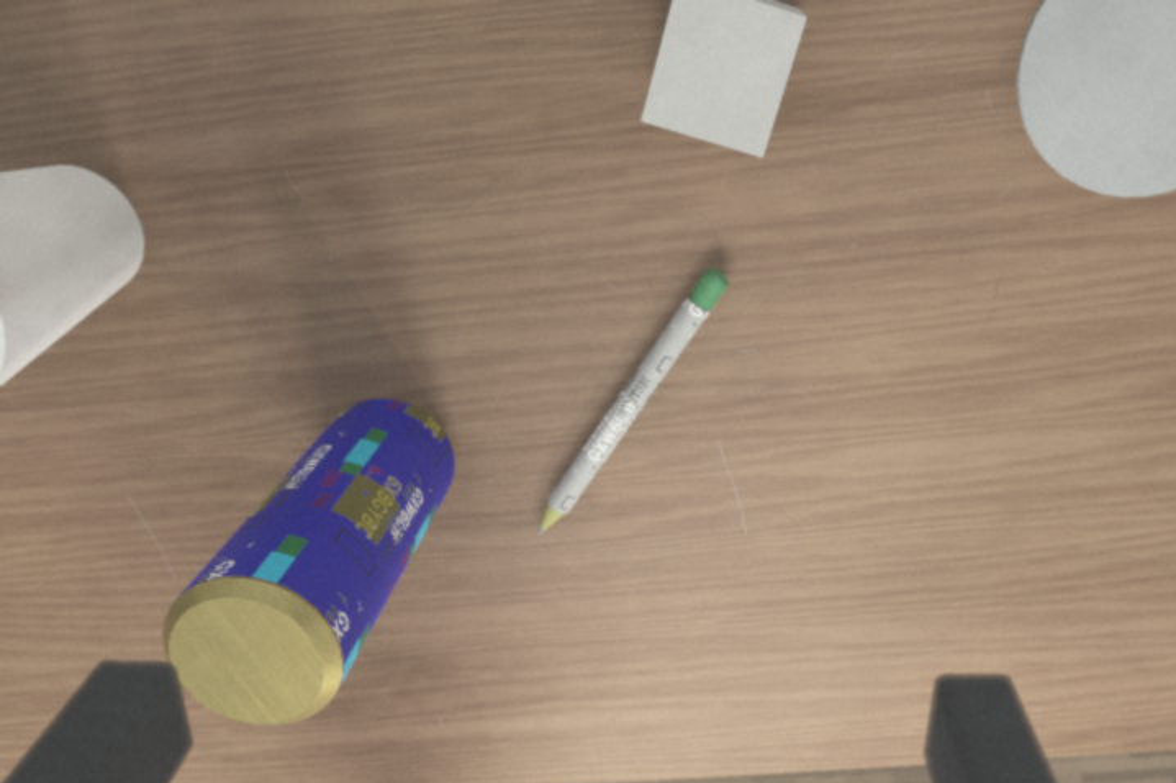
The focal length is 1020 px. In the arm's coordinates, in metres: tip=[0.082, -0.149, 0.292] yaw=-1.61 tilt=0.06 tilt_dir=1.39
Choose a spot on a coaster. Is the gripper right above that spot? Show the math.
Coaster: pixel (1147, 87)
Where the gripper would land: (697, 151)
Gap right in the picture ≈ 0.151 m
Gap up in the picture ≈ 0.028 m
Picture right, in the arm's axes = (cos(yaw), sin(yaw)) = (cos(-1.61), sin(-1.61)) = (-0.039, -0.999)
Picture up, in the arm's axes = (-sin(yaw), cos(yaw)) = (0.999, -0.039)
Move = gap right × picture right + gap up × picture up = 0.151 × (-0.039, -0.999) + 0.028 × (0.999, -0.039) = (0.022, -0.152) m
Target = tip + move = (0.082, -0.149) + (0.022, -0.152) = (0.104, -0.301) m
Length of the move = √(0.022² + (-0.152)²) = 0.154 m
Lined up (within 0.02 m)? 0.154 ≥ 0.02, so no
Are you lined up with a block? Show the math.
Block: pixel (724, 71)
Where the gripper would land: (697, 151)
Gap right in the picture ≈ 0.009 m
Gap up in the picture ≈ 0.032 m
Picture right, in the arm's axes = (cos(yaw), sin(yaw)) = (cos(-1.61), sin(-1.61)) = (-0.039, -0.999)
Picture up, in the arm's axes = (-sin(yaw), cos(yaw)) = (0.999, -0.039)
Move = gap right × picture right + gap up × picture up = 0.009 × (-0.039, -0.999) + 0.032 × (0.999, -0.039) = (0.032, -0.010) m
Target = tip + move = (0.082, -0.149) + (0.032, -0.010) = (0.114, -0.159) m
Length of the move = √(0.032² + (-0.010)²) = 0.034 m
Lined up (within 0.02 m)? 0.034 ≥ 0.02, so no
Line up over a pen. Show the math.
Pen: pixel (636, 393)
Where the gripper would land: (697, 151)
Gap right in the picture ≈ -0.020 m
Gap up in the picture ≈ -0.092 m
Picture right, in the arm's axes = (cos(yaw), sin(yaw)) = (cos(-1.61), sin(-1.61)) = (-0.039, -0.999)
Picture up, in the arm's axes = (-sin(yaw), cos(yaw)) = (0.999, -0.039)
Move = gap right × picture right + gap up × picture up = -0.020 × (-0.039, -0.999) + (-0.092) × (0.999, -0.039) = (-0.091, 0.024) m
Target = tip + move = (0.082, -0.149) + (-0.091, 0.024) = (-0.009, -0.125) m
Length of the move = √((-0.091)² + 0.024²) = 0.094 m
Lined up to begin with (within 0.02 m)? 0.094 ≥ 0.02, so no
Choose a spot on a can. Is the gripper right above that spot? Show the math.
Can: pixel (312, 567)
Where the gripper would land: (697, 151)
Gap right in the picture ≈ -0.106 m
Gap up in the picture ≈ -0.105 m
Picture right, in the arm's axes = (cos(yaw), sin(yaw)) = (cos(-1.61), sin(-1.61)) = (-0.039, -0.999)
Picture up, in the arm's axes = (-sin(yaw), cos(yaw)) = (0.999, -0.039)
Move = gap right × picture right + gap up × picture up = -0.106 × (-0.039, -0.999) + (-0.105) × (0.999, -0.039) = (-0.101, 0.110) m
Target = tip + move = (0.082, -0.149) + (-0.101, 0.110) = (-0.019, -0.039) m
Length of the move = √((-0.101)² + 0.110²) = 0.149 m
Lined up (within 0.02 m)? 0.149 ≥ 0.02, so no
